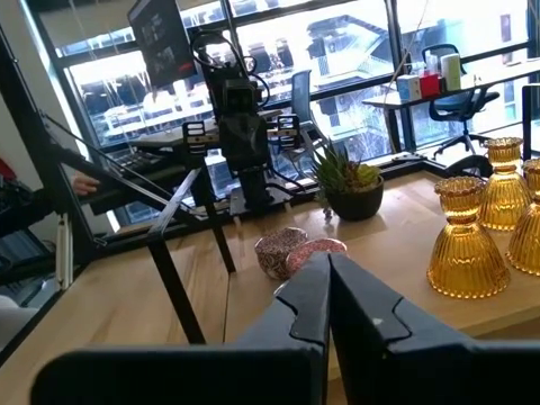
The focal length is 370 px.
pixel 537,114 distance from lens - 11ft
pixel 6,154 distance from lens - 10ft
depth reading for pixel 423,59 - 11ft
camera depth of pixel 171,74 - 5ft
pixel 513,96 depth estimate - 11ft
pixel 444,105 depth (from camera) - 11ft
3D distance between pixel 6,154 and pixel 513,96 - 15ft
